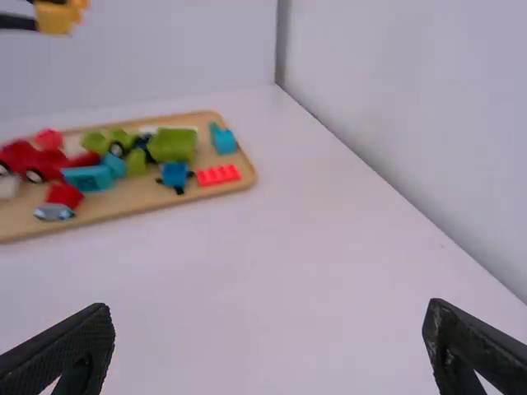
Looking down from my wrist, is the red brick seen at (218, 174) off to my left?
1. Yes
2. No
1
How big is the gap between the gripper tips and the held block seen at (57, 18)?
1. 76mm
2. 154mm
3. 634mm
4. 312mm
4
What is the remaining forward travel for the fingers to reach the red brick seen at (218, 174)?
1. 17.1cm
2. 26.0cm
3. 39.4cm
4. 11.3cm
3
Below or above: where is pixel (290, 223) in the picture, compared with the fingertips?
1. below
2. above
2
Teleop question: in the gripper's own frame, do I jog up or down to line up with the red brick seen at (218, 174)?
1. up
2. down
2
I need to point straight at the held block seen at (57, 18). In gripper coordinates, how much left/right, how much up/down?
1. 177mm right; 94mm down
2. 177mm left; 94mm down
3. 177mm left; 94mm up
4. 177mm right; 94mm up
3
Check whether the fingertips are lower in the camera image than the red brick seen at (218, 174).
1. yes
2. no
1
